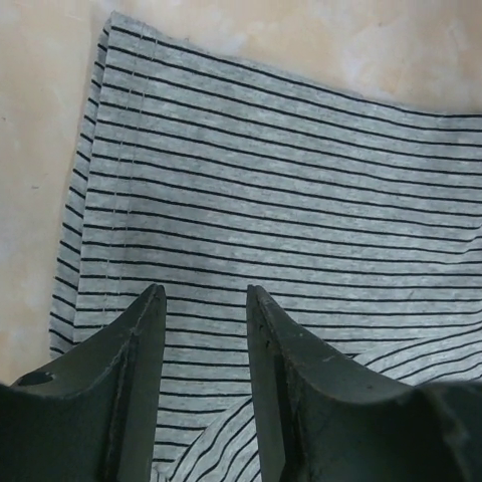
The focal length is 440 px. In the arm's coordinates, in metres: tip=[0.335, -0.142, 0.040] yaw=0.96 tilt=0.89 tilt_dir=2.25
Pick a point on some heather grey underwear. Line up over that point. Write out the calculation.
Heather grey underwear: pixel (270, 181)
Spot straight below the gripper: (186, 288)
Error right in the image ~ 0.036 m
Error up in the image ~ 0.043 m
Image right, in the arm's axes = (cos(yaw), sin(yaw)) = (cos(0.96), sin(0.96)) = (0.574, 0.819)
Image up, in the arm's axes = (-sin(yaw), cos(yaw)) = (-0.819, 0.574)
Move = error right * image right + error up * image up = 0.036 * (0.574, 0.819) + 0.043 * (-0.819, 0.574) = (-0.015, 0.054) m
Goal = tip + move = (0.335, -0.142) + (-0.015, 0.054) = (0.320, -0.088) m
Distance to move = sqrt((-0.015)**2 + 0.054**2) = 0.056 m
Lined up to begin with (within 0.02 m)? 0.056 >= 0.02, so no
